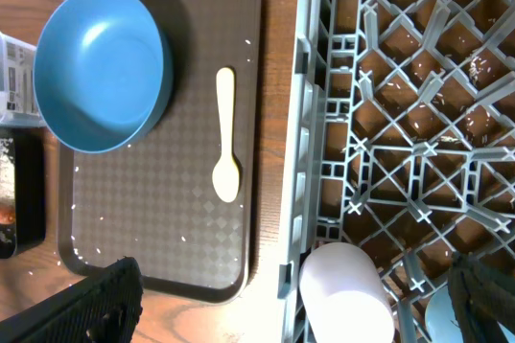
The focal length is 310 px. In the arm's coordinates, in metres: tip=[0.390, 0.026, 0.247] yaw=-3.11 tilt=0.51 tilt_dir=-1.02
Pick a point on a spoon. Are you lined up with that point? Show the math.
Spoon: pixel (226, 175)
Spot straight below the gripper: (350, 206)
Error right in the image ≈ -0.147 m
Error up in the image ≈ 0.031 m
Image right, in the arm's axes = (cos(yaw), sin(yaw)) = (cos(-3.11), sin(-3.11)) = (-1.000, -0.032)
Image up, in the arm's axes = (-sin(yaw), cos(yaw)) = (0.032, -1.000)
Move = error right × image right + error up × image up = -0.147 × (-1.000, -0.032) + 0.031 × (0.032, -1.000) = (0.148, -0.026) m
New position = tip + move = (0.390, 0.026) + (0.148, -0.026) = (0.538, 0.000) m
Length of the move = √(0.148² + (-0.026)²) = 0.150 m
Lined up (within 0.02 m)? 0.150 ≥ 0.02, so no
